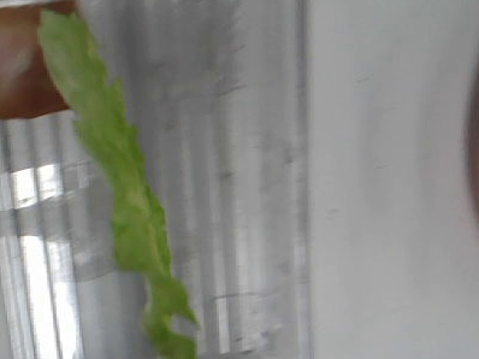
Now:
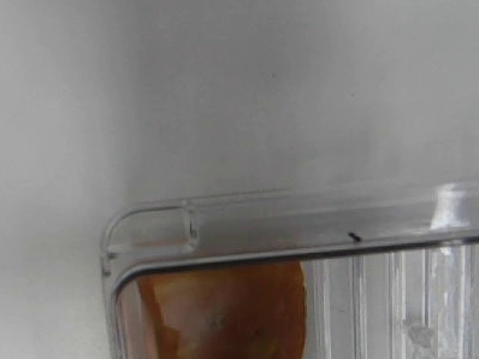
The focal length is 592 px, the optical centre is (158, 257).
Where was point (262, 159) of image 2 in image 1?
out of view
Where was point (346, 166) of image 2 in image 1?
out of view
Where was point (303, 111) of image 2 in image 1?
out of view
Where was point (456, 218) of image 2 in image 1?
out of view
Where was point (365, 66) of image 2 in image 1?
out of view
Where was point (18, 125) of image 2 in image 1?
out of view
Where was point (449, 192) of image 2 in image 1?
out of view
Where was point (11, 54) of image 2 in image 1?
out of view
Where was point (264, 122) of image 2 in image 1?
out of view
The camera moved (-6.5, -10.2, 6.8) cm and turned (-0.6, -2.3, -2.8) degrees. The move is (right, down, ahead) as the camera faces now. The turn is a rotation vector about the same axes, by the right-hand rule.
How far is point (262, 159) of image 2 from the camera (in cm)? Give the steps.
Same point in image 1: out of view, so can't triangulate
Estimated depth ≈ 17.4 cm
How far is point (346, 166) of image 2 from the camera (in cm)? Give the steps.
Same point in image 1: out of view, so can't triangulate
Estimated depth ≈ 17.5 cm
